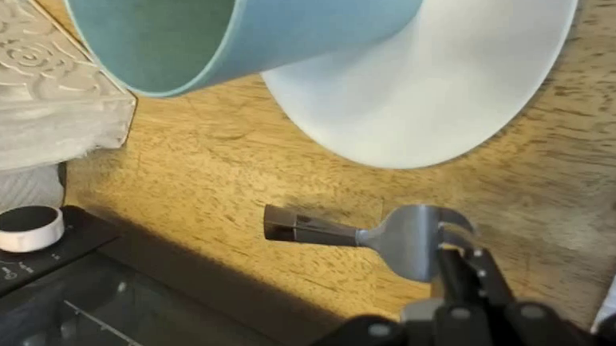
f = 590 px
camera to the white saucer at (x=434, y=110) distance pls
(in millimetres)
roughly 272 mm
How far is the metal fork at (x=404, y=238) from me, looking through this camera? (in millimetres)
roughly 185 mm
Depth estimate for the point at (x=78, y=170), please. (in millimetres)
roughly 483 mm
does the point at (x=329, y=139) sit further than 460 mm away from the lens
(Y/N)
N
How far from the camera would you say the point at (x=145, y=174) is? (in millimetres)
roughly 432 mm
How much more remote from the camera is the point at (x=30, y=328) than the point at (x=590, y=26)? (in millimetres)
roughly 104 mm
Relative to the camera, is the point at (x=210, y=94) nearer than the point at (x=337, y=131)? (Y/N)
N
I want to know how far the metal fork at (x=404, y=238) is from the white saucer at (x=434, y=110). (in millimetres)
roughly 105 mm
